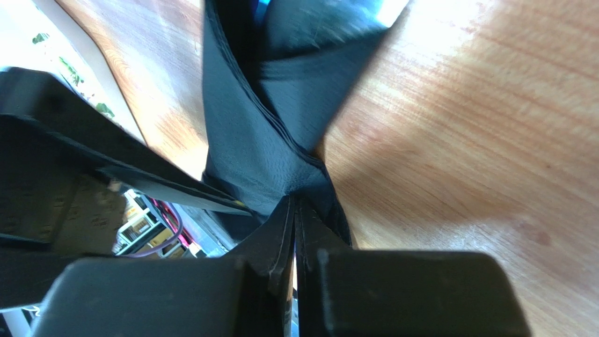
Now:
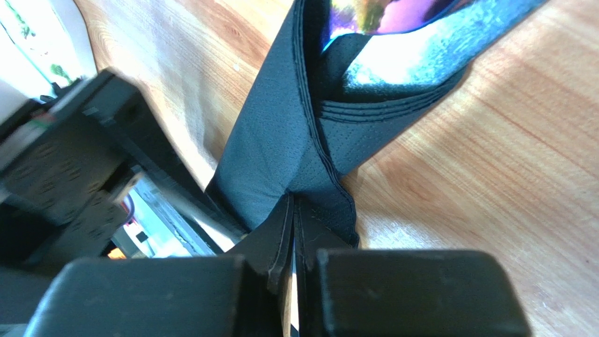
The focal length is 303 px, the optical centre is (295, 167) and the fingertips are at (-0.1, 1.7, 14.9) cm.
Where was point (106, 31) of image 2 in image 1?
[119, 59]
